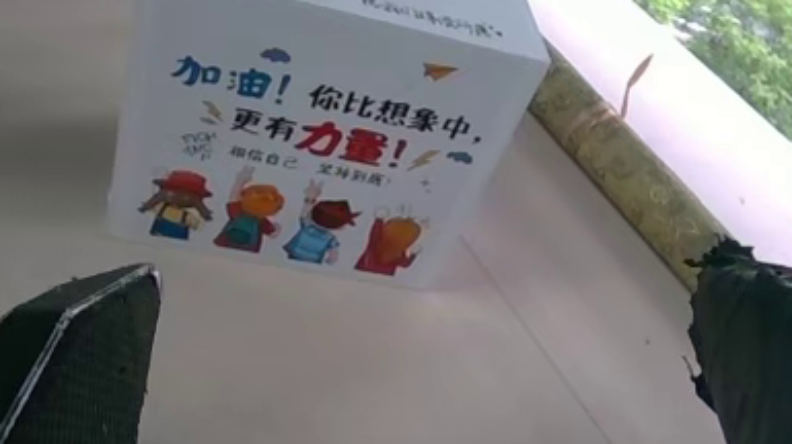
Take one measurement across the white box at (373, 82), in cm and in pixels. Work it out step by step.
Real size ≈ 17.1 cm
Endpoints: (134, 39), (522, 110)
Size in the image = sqrt((522 - 134)^2 + (110 - 39)^2) = 394 px
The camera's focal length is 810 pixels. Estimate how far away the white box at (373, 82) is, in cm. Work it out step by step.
Depth = focal length * real size / size in the image = 810 * 17.1 / 394 = 35.2 cm
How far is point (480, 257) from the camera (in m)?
0.45
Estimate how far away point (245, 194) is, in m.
0.39
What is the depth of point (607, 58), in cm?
63.0
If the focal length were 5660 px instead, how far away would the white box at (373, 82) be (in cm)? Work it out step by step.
Depth = focal length * real size / size in the image = 5660 * 17.1 / 394 = 245.6 cm
